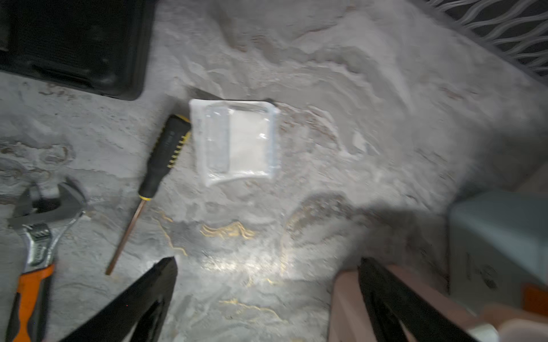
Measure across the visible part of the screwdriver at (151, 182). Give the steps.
Real span ≈ 19.5 cm
Opposite edges: (108, 274), (183, 117)
Span in pixels = sqrt((183 - 108)^2 + (274 - 117)^2) = 174 px
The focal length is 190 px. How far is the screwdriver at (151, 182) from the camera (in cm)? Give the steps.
Depth = focal length * real span / span in pixels = 190 * 19.5 / 174 = 21.3 cm
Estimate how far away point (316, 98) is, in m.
0.27
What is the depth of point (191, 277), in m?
0.25
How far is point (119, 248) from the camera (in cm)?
22.2
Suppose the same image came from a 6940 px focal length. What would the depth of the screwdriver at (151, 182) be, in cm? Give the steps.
Depth = focal length * real span / span in pixels = 6940 * 19.5 / 174 = 777.8 cm
